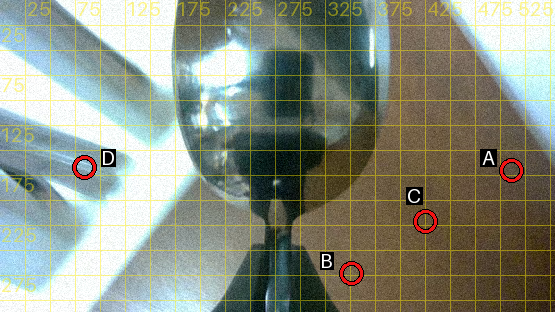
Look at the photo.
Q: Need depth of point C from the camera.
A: ~310 mm
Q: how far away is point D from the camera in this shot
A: ~197 mm
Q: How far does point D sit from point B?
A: ~255 mm
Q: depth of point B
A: ~284 mm
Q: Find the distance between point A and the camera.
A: ~352 mm
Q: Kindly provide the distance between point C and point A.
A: ~148 mm
